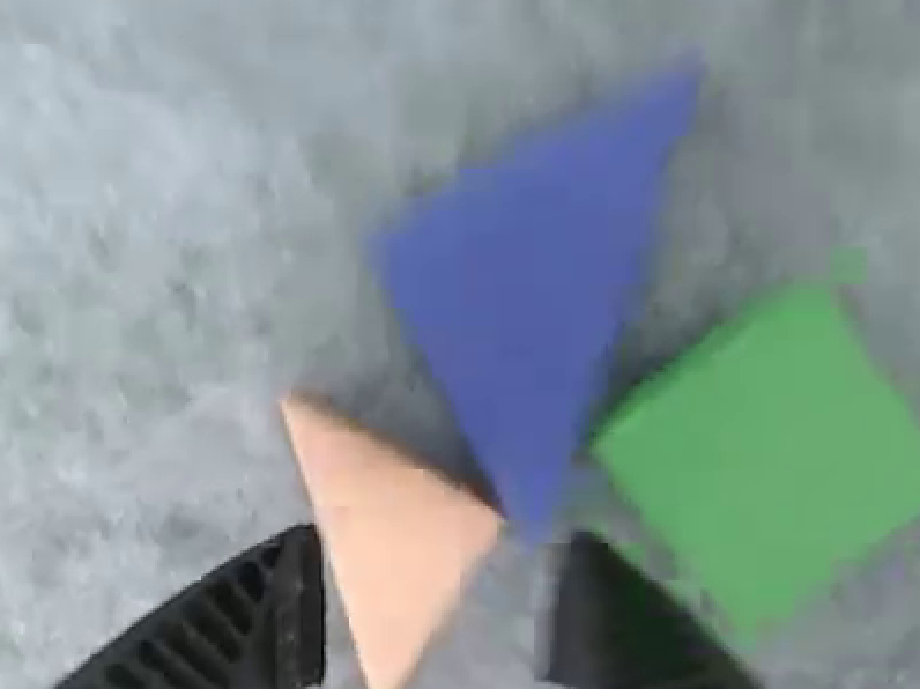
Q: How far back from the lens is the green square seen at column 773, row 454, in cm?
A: Around 13.9 cm.
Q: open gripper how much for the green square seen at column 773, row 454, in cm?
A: Around 3.6 cm.
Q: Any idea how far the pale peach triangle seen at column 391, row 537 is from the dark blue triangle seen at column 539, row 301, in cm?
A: Around 3.9 cm.
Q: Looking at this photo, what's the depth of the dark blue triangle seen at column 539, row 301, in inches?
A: Around 5.5 in.
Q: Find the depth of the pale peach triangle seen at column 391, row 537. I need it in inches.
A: Around 5.9 in.
